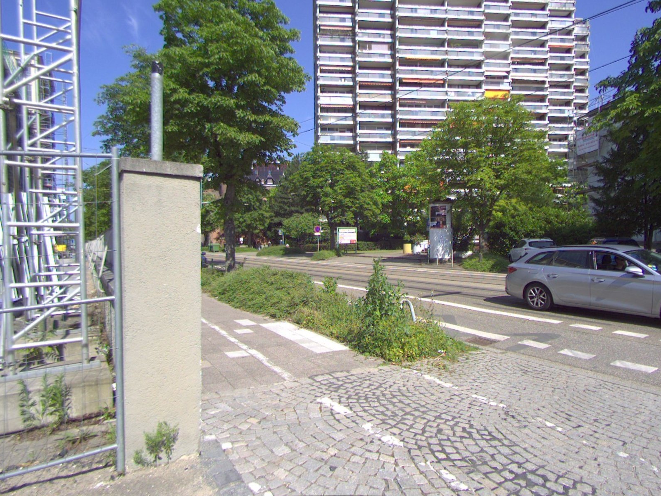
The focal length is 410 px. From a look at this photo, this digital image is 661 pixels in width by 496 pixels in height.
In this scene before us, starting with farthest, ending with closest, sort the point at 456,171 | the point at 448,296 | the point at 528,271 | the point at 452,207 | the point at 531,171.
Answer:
the point at 452,207
the point at 456,171
the point at 531,171
the point at 448,296
the point at 528,271

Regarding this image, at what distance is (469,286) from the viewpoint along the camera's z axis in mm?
12819

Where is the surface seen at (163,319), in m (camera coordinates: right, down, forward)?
(-3.22, 1.33, 7.95)

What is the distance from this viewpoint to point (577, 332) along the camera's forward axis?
685 centimetres

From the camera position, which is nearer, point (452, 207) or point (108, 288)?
point (108, 288)

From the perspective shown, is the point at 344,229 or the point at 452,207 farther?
the point at 344,229

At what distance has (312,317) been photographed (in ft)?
24.9

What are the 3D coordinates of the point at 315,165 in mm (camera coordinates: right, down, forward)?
(-1506, -7780, 39797)

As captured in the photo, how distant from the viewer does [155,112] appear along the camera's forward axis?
2.96m

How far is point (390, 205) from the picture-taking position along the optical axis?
53.4 meters

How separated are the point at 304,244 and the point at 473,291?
44.9m

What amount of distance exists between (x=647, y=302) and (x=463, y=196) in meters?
22.5

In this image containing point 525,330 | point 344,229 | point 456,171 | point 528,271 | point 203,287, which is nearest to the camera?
point 525,330

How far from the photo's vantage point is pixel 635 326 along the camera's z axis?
278 inches

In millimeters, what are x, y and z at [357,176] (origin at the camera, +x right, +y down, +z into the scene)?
(2521, -6399, 38068)

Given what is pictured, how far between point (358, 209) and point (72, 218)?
36088mm

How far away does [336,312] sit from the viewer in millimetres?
7878

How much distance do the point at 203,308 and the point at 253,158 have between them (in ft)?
21.8

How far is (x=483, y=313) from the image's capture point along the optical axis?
8.86 metres

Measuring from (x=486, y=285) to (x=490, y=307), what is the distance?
1106 millimetres

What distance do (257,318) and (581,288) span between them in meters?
6.64

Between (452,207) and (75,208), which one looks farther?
(452,207)

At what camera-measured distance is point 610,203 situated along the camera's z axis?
21693mm
